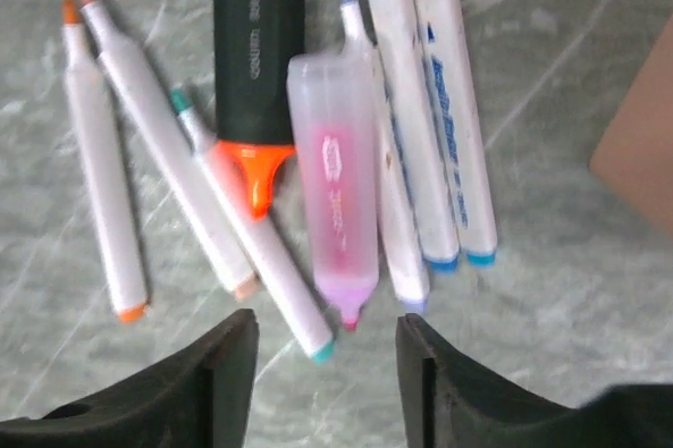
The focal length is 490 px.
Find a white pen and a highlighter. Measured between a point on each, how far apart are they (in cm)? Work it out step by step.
White pen: pixel (122, 58), depth ≈ 15.4 cm
Highlighter: pixel (258, 18), depth ≈ 13.6 cm
Gap in the image plane ≈ 4.7 cm
Depth gap = 15.4 − 13.6 = 1.8 cm
Straight-line distance = √(gap in the image plane² + depth gap²) = √(4.7² + 1.8²) = 5.0 cm
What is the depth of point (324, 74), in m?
0.14
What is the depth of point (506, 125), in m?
0.16
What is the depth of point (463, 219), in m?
0.17
